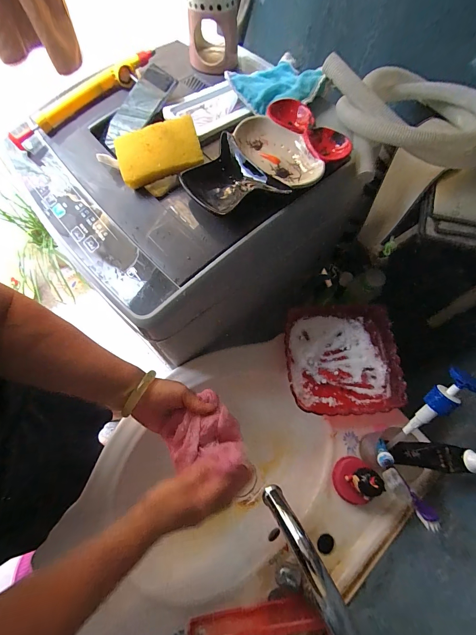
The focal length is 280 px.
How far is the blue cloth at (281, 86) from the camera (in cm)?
51.2
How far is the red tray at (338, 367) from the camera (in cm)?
52.9
